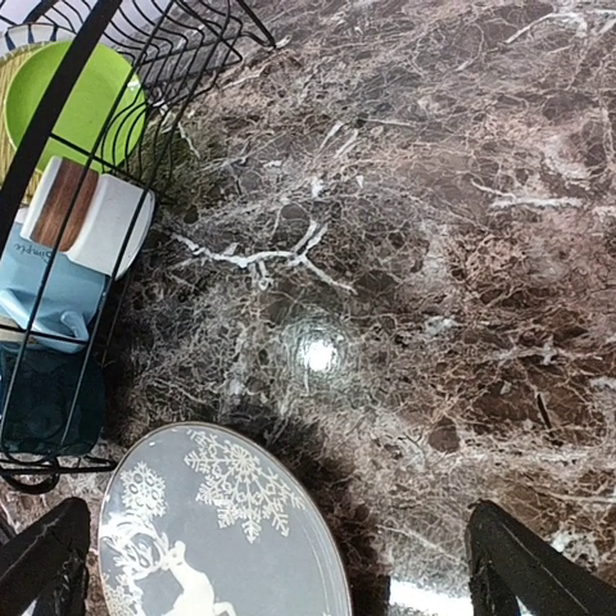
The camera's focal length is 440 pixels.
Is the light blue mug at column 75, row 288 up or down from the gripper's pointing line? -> You'd move down.
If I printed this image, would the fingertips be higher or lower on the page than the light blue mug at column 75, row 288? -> In the image, the fingertips appear lower than the light blue mug at column 75, row 288.
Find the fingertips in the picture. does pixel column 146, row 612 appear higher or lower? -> Pixel column 146, row 612 is lower in the picture.
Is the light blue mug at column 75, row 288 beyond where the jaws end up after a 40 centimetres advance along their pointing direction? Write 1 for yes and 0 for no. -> 0
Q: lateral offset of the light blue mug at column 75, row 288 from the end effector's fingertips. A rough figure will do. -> Probably 16 centimetres to the left.
